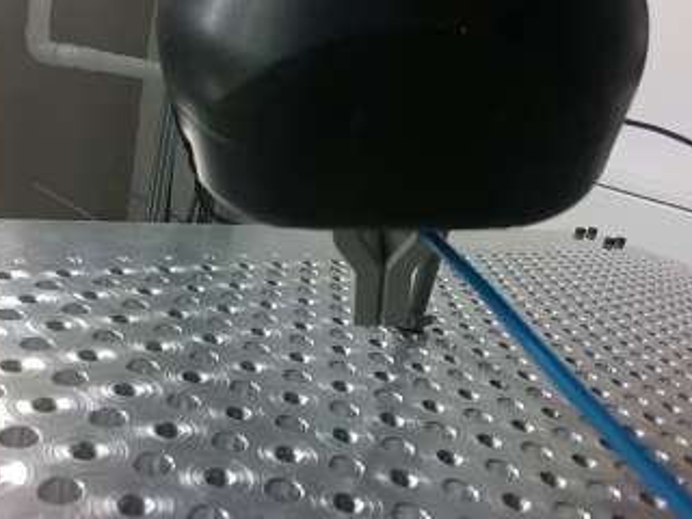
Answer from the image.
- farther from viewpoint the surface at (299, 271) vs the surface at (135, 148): surface at (135, 148)
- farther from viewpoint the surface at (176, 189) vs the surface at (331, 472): surface at (176, 189)
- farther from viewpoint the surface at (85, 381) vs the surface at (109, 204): surface at (109, 204)
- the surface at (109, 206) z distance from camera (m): 2.61
